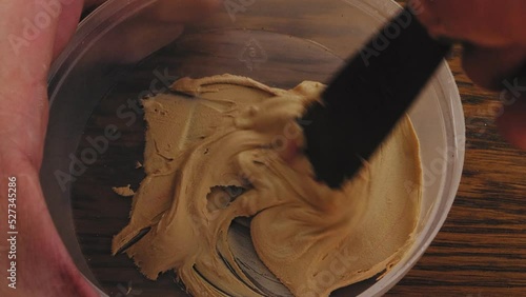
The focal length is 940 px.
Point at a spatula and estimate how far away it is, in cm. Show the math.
Pixel: (369, 98)
Opposite edges: (315, 172), (422, 26)
Span in the image = √((422 - 315)² + (172 - 26)²) = 181 px
Physical span ≈ 5.2 cm
Distance = focal length · physical span / span in the image = 940 · 5.2 / 181 = 27.0 cm
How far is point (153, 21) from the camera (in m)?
0.291
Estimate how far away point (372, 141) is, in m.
0.268
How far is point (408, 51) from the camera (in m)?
0.258
